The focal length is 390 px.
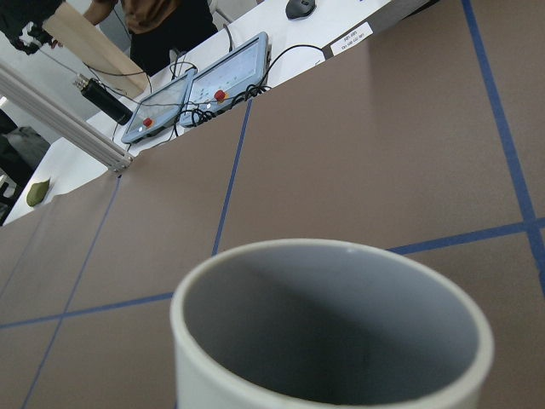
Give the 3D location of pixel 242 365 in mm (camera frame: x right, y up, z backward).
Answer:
(-12, -60, -145)

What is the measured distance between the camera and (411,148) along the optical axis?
470mm

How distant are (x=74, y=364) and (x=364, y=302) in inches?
26.48

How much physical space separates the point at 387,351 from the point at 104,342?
616 mm

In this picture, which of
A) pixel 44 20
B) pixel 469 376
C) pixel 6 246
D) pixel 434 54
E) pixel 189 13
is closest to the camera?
pixel 469 376

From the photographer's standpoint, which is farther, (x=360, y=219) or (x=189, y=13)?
(x=189, y=13)

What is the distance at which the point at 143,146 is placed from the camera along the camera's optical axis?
4.191ft

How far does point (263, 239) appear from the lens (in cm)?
54.2

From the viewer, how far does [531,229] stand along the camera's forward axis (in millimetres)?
341

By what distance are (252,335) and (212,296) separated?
0.029m

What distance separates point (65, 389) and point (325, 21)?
0.955 metres

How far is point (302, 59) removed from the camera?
958 millimetres

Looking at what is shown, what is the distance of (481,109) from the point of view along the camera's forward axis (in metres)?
0.440

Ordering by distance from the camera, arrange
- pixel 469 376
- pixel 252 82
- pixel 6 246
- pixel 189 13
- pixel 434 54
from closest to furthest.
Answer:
pixel 469 376 < pixel 434 54 < pixel 252 82 < pixel 6 246 < pixel 189 13

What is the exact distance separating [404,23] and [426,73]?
13.5cm

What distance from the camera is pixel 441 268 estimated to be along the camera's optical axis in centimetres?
37.1

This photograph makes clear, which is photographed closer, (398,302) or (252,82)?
(398,302)

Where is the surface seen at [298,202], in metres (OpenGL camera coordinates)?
(0.034, 0.001, -0.539)

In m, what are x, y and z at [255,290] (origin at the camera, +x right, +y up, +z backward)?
(-0.007, -0.032, -0.143)

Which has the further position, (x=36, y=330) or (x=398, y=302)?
(x=36, y=330)

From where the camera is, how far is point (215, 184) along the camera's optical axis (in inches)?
27.23

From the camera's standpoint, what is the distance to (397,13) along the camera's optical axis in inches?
27.36

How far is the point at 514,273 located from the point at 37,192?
1.763 meters
